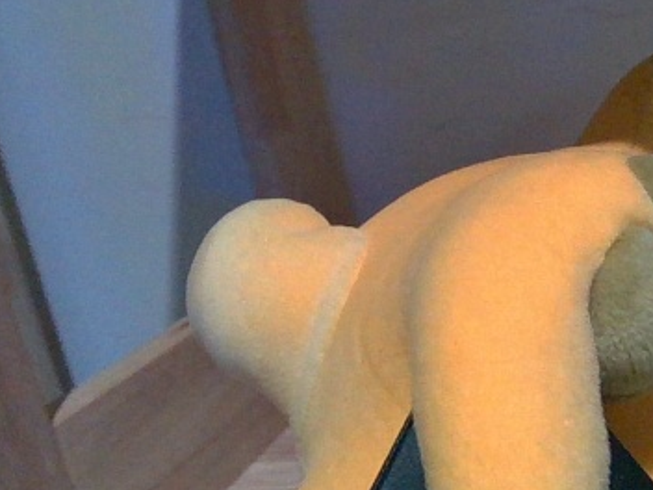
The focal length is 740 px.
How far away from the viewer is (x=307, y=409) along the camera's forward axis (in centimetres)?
13.6

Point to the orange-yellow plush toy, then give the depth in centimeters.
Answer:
(501, 288), 7.5 centimeters

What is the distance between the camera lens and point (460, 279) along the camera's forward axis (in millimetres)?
77

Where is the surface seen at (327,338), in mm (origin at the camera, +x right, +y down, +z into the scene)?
(1, 17, 139)

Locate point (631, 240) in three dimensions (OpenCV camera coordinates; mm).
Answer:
(38, -1, 88)

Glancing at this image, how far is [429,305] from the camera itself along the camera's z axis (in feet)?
0.256

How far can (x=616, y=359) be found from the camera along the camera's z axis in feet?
0.270

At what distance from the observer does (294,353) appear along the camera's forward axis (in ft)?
0.473

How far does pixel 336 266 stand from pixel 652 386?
0.071m

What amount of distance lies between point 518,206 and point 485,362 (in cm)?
2.2

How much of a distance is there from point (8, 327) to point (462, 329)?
215 mm

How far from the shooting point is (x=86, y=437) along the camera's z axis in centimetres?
27.9

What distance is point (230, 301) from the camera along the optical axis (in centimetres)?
15.9

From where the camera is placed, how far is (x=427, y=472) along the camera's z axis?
6.9 centimetres
